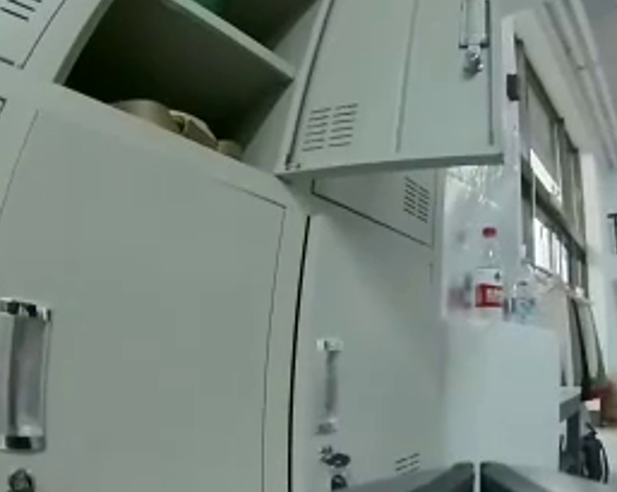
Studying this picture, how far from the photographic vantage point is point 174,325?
345 mm

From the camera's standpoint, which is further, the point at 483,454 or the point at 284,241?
the point at 483,454

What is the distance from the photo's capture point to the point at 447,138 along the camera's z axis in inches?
14.01

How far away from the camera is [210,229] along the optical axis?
1.256ft

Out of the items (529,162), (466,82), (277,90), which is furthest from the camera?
(529,162)

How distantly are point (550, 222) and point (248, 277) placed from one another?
13.402 feet

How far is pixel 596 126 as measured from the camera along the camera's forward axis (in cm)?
432.4

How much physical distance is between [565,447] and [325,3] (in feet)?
6.19

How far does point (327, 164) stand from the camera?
0.42 m

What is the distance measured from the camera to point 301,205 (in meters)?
0.46

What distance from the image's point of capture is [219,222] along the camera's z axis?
0.39 m

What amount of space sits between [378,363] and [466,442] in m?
0.26

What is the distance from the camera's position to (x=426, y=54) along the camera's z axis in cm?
41.7

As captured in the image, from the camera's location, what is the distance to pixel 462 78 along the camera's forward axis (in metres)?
0.37

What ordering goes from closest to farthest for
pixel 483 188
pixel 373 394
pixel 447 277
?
pixel 373 394, pixel 447 277, pixel 483 188

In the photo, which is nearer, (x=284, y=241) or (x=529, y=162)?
(x=284, y=241)

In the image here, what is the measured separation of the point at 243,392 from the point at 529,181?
3524 millimetres

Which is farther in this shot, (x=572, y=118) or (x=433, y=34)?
(x=572, y=118)

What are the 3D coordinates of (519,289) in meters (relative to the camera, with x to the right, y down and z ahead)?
(0.528, 0.107, 0.812)

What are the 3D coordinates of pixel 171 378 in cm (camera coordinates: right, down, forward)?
(-12.7, 11.3, 33.3)

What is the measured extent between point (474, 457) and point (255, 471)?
1.335 ft

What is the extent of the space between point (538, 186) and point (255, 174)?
3.66 meters

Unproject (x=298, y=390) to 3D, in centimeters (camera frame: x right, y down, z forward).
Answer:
(-1.7, 15.8, 40.3)
